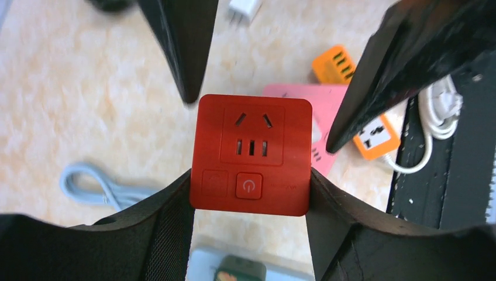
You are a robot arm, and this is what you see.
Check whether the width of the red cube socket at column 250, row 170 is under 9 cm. yes
